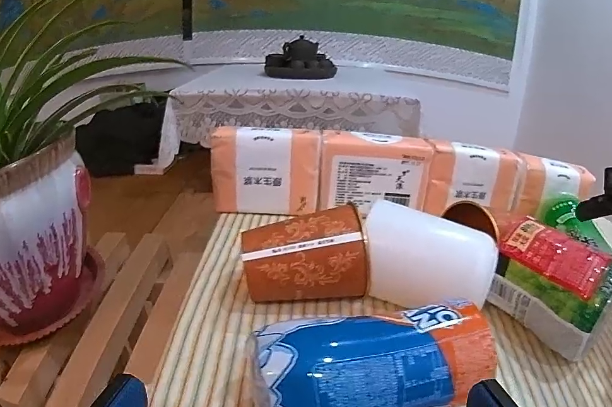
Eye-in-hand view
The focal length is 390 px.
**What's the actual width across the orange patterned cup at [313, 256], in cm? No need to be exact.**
approximately 6 centimeters

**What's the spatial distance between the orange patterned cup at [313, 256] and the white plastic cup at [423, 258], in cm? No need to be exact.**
approximately 7 centimeters

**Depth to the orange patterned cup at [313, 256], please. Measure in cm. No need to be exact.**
approximately 27 centimeters

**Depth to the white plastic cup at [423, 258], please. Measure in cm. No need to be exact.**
approximately 26 centimeters

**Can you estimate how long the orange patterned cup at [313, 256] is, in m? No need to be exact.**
approximately 0.09 meters

